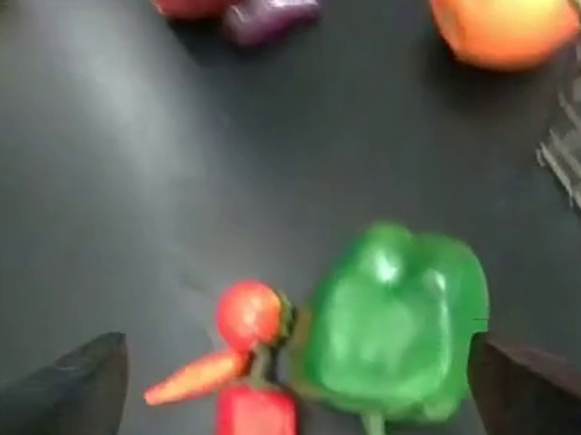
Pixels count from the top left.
<question>If the gripper pushed the orange at (x=506, y=18) sideways away from itself, which way would the orange at (x=506, y=18) slide, right or left, from the camera's view?</question>
<answer>right</answer>
<question>In a pixel editor, which arrow, left or right, would you hold to drag a marker placed on the small red tomato at (x=251, y=304) over to the green pepper at (x=393, y=320)?</question>
<answer>right</answer>
<question>Which way would a fan aimed from the small red tomato at (x=251, y=304) at the orange at (x=506, y=18) push the air, right or left as seen by the camera?</question>
<answer>right</answer>
<question>Which has less clearance from the photo's top edge, the orange at (x=506, y=18) or the small red tomato at (x=251, y=304)?</question>
<answer>the orange</answer>
